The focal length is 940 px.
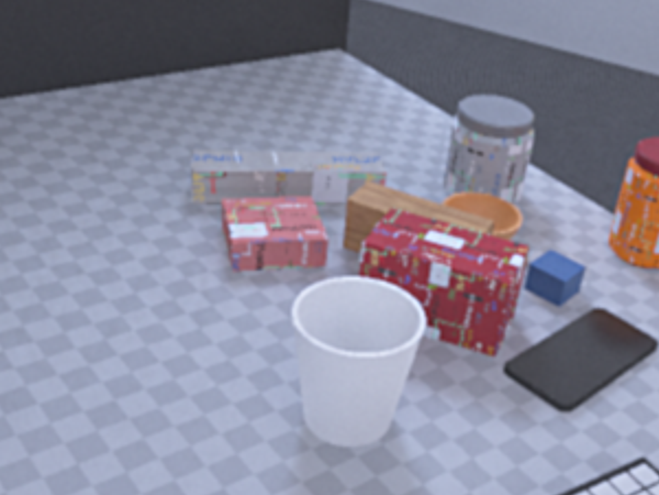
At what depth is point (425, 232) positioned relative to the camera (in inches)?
31.10

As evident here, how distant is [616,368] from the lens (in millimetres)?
755

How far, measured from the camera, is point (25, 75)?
111.3 cm

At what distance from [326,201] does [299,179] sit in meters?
0.038

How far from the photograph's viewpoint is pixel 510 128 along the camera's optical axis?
933 millimetres

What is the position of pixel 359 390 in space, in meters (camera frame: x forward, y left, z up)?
(0.634, -0.021, -0.096)

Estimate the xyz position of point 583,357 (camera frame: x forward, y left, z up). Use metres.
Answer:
(0.765, -0.211, -0.091)

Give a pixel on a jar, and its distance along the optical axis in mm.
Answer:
(488,148), 942 mm

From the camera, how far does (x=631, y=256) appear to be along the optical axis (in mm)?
900

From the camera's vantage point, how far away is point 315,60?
4.273ft

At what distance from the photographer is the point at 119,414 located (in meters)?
0.687

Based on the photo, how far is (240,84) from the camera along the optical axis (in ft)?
3.963

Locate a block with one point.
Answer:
[554,278]
